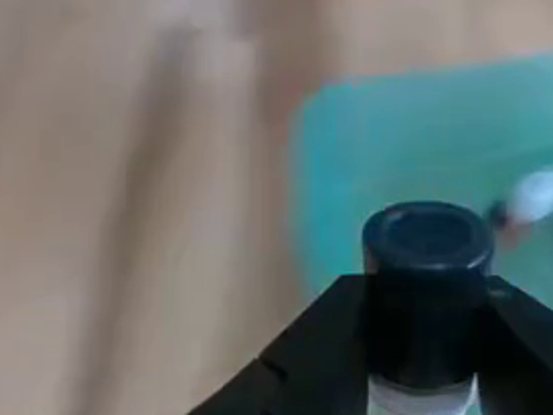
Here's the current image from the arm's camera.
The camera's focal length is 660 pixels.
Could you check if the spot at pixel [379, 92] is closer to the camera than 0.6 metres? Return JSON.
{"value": true}
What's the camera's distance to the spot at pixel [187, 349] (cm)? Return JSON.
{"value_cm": 23.7}
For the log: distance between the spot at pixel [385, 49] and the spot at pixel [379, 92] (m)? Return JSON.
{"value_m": 0.028}
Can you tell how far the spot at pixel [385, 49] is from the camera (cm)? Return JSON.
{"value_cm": 31.9}
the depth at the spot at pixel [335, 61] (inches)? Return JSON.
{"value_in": 12.2}
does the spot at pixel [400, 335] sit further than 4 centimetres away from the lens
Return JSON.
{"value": true}
